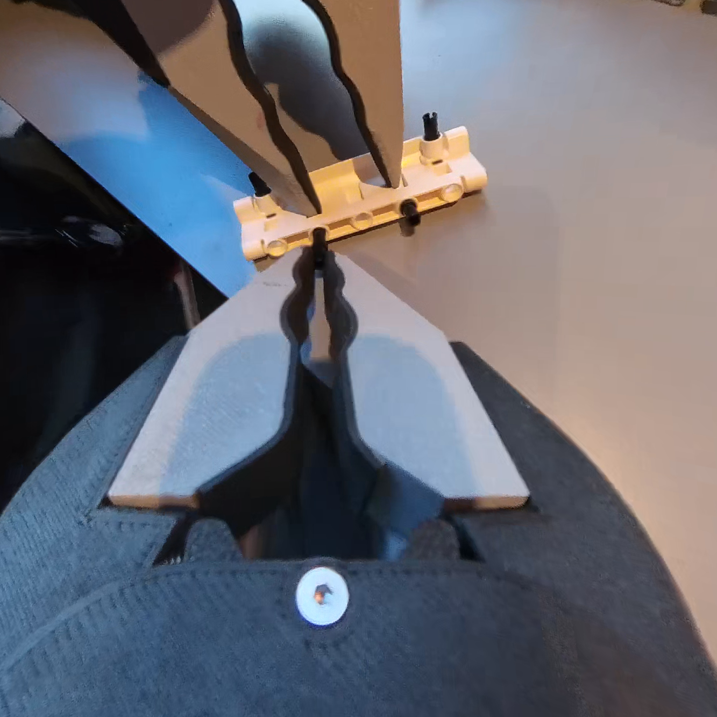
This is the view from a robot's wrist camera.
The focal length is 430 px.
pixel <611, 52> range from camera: 16 centimetres
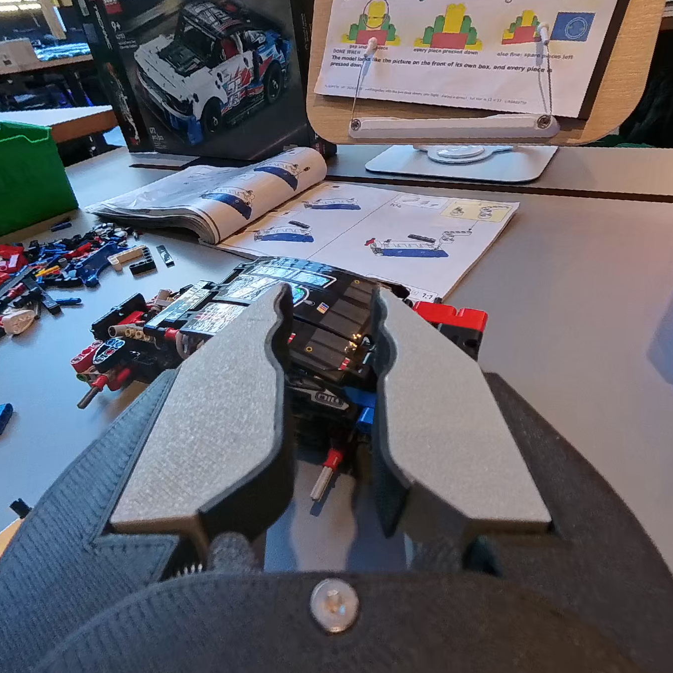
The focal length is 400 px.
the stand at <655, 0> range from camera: 34 centimetres
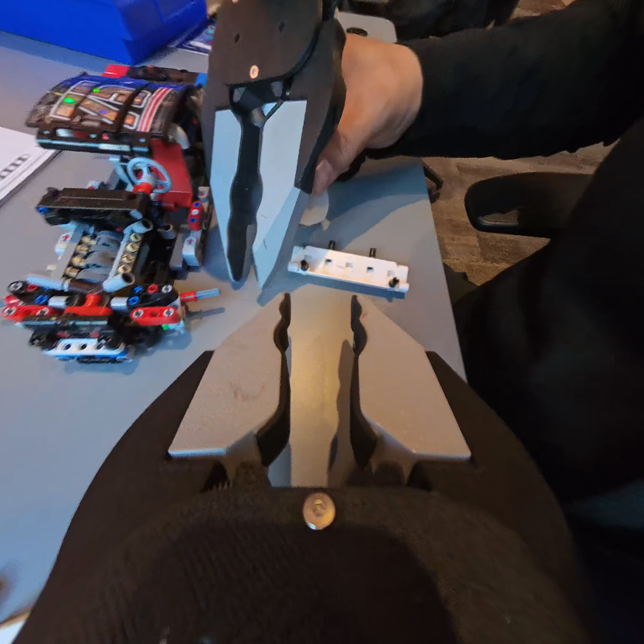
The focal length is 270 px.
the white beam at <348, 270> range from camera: 20 centimetres
